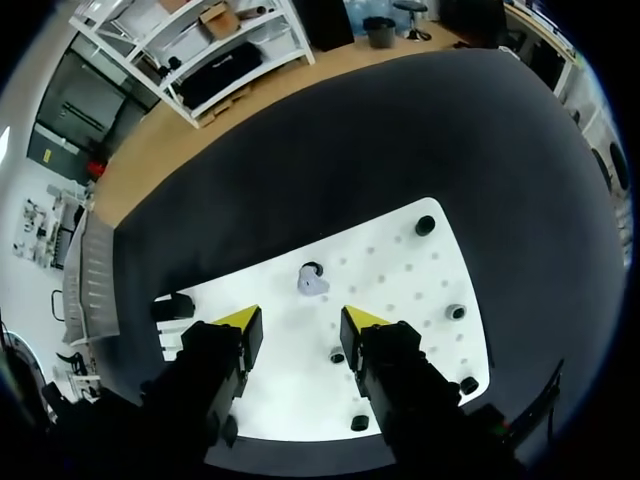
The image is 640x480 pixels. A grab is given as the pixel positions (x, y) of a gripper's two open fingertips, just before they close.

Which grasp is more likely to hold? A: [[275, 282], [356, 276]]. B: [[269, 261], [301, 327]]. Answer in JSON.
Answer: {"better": "A", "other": "misses"}

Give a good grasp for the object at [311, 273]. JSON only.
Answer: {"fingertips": [[290, 278], [340, 279]]}

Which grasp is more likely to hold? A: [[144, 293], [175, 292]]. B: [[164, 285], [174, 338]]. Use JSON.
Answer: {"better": "B", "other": "finger_hits_object"}

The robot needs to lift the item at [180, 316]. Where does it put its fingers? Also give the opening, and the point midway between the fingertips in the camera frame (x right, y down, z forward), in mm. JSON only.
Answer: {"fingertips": [[174, 289], [181, 331]], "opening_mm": 43, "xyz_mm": [-130, 77, 171]}

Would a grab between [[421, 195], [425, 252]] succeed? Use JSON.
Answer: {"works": false, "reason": "slips"}

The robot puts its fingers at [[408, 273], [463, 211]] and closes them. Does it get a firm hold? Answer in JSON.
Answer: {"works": false, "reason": "misses"}

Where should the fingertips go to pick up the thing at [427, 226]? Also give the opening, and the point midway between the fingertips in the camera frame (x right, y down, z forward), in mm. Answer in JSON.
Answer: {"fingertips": [[407, 210], [442, 241]], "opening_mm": 33, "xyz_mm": [79, -5, 128]}

